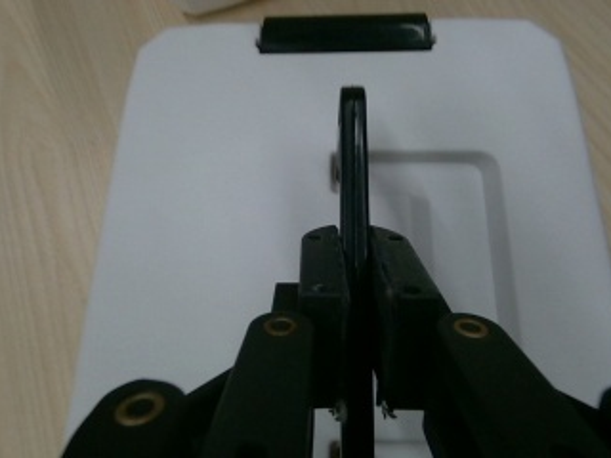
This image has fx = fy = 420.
* **nearer the camera, the spot at column 436, row 33 or the spot at column 356, row 203:** the spot at column 356, row 203
* **dist the spot at column 457, row 208 to the spot at column 548, row 415:** 0.104m
* **distance from the spot at column 356, row 203 to the spot at column 170, row 197:** 0.079m
* **distance camera to the spot at column 54, row 165:** 0.189m
* **camera depth of the spot at column 548, row 415:** 0.051m
* **the spot at column 457, row 208 vs the spot at column 379, row 277 nearer camera:** the spot at column 379, row 277
* **depth at the spot at column 170, row 197:** 0.151m
* **spatial distance the spot at column 379, row 277 to the spot at column 436, row 33:** 0.126m
